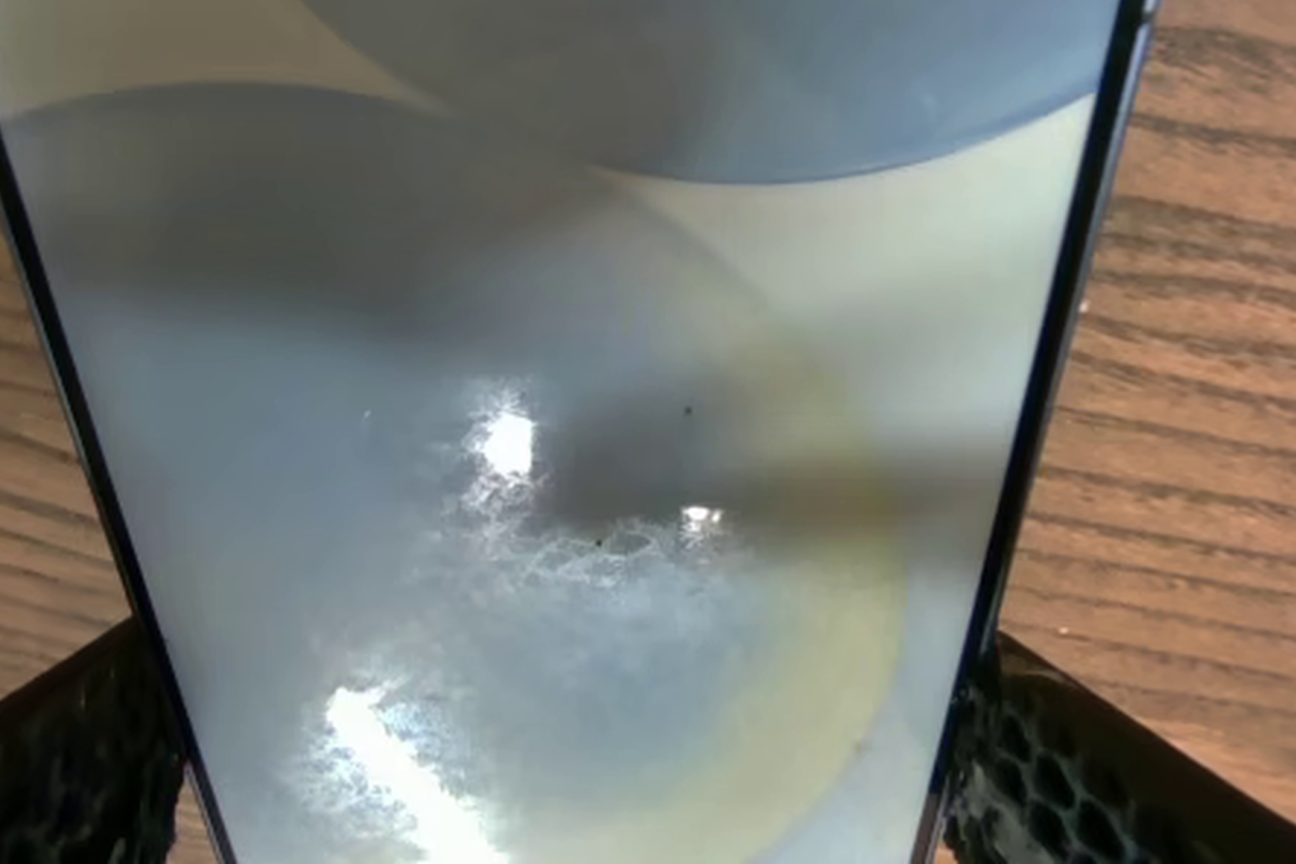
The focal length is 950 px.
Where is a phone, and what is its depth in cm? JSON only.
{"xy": [553, 135], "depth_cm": 6.4}
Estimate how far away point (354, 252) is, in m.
0.068
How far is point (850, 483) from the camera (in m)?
0.076
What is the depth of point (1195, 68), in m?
0.096
